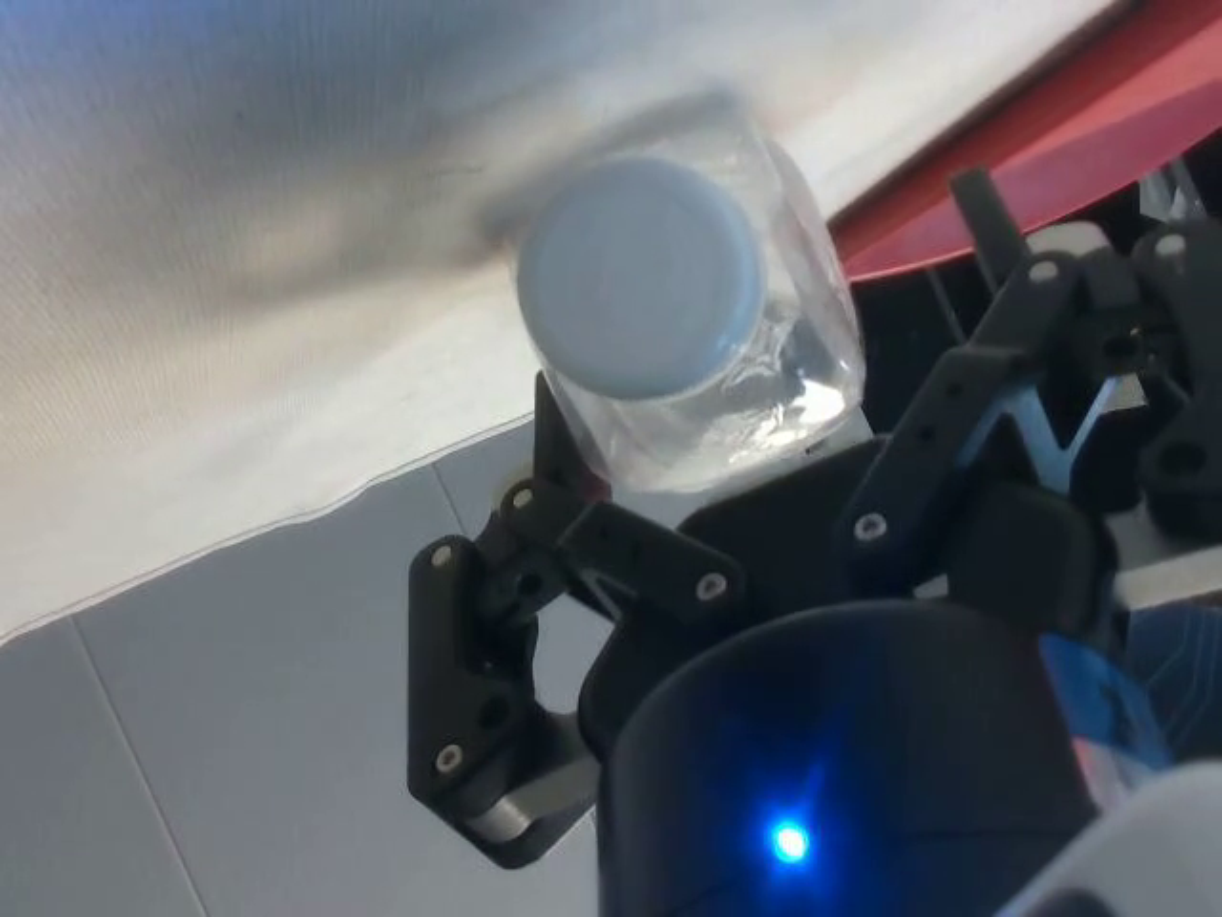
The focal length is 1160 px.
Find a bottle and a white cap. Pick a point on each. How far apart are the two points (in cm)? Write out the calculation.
Bottle: pixel (684, 304), depth ≈ 16.8 cm
White cap: pixel (646, 329), depth ≈ 16.8 cm
Difference across the image ≈ 0.7 cm
Depth difference = 16.8 − 16.8 = 0.0 cm
Straight-line distance = √(difference across the image² + depth difference²) = √(0.7² + 0.0²) = 0.7 cm
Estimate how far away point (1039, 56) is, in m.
0.300
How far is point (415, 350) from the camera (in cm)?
31.7
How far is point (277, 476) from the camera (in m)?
0.462
